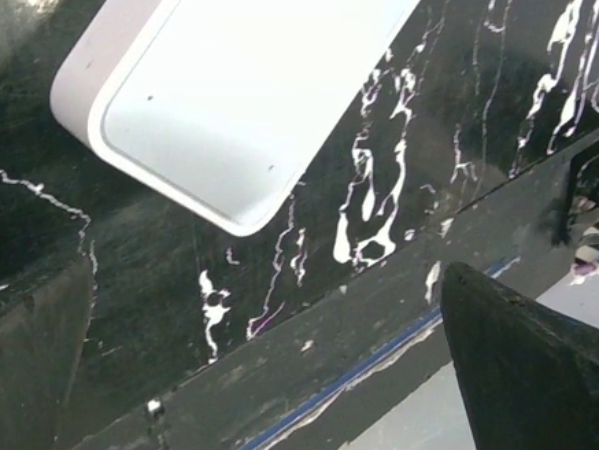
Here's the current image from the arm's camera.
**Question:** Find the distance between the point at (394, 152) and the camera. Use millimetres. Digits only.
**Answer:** 244

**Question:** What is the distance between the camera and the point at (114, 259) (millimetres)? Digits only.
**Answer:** 173

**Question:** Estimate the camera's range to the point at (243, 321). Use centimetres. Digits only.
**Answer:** 22.8

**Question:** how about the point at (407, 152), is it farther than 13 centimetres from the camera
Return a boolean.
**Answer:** True

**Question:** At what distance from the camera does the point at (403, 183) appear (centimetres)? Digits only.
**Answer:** 25.9

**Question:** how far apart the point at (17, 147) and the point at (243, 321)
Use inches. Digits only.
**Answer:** 4.5

